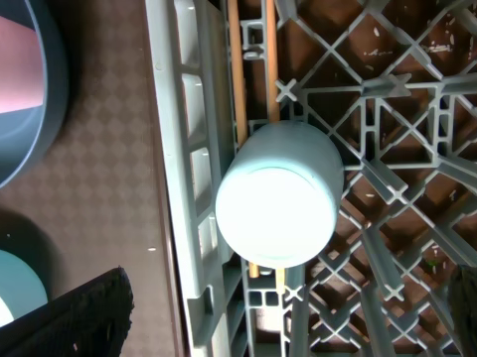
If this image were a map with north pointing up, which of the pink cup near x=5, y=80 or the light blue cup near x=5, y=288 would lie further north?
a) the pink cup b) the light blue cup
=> a) the pink cup
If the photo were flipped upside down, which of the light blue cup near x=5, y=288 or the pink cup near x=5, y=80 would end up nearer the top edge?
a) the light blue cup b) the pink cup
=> a) the light blue cup
